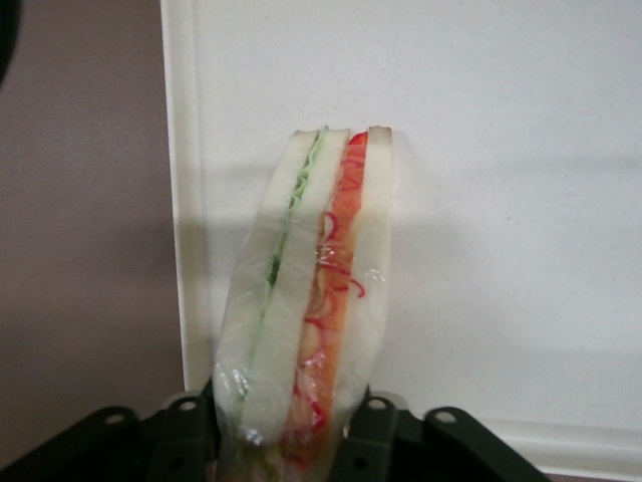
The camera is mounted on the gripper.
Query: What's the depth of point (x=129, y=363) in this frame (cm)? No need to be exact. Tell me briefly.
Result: From the lens, point (x=129, y=363) is about 23 cm away.
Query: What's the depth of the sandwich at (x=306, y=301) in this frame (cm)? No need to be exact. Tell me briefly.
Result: From the lens, the sandwich at (x=306, y=301) is about 13 cm away.
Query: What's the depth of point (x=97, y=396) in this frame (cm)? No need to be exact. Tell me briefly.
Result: From the lens, point (x=97, y=396) is about 24 cm away.
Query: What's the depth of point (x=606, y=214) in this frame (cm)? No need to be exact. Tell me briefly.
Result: From the lens, point (x=606, y=214) is about 18 cm away.
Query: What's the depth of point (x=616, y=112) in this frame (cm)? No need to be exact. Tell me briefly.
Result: From the lens, point (x=616, y=112) is about 17 cm away.
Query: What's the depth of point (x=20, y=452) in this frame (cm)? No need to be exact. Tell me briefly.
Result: From the lens, point (x=20, y=452) is about 25 cm away.
